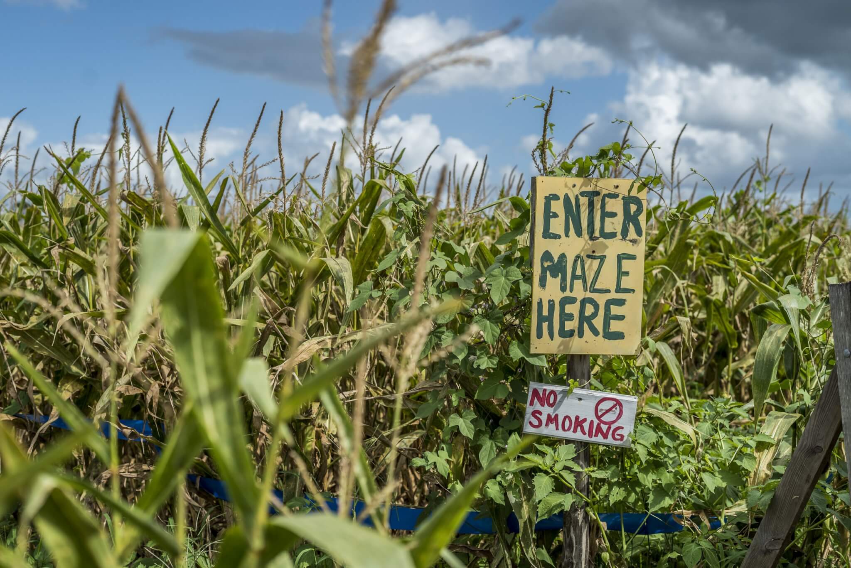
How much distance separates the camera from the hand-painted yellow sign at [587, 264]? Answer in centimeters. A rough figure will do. 305 cm
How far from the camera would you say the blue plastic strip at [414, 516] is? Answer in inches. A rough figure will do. 126 in
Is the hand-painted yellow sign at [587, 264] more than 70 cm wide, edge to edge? No
